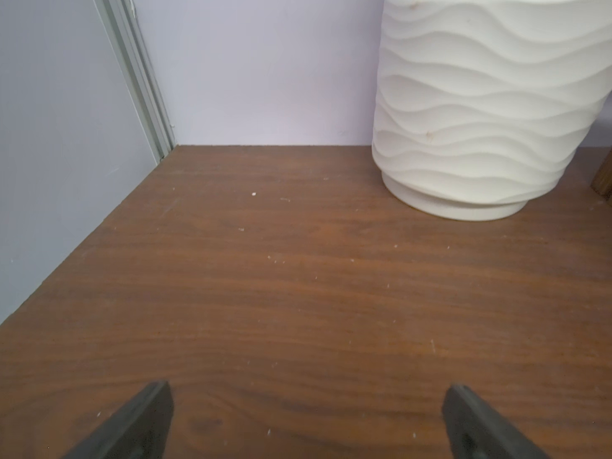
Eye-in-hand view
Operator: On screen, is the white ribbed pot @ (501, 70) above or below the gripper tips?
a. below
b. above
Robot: b
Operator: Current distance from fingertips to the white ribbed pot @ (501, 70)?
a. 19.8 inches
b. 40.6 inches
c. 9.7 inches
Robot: c
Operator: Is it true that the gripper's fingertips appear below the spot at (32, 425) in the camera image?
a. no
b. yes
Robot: a
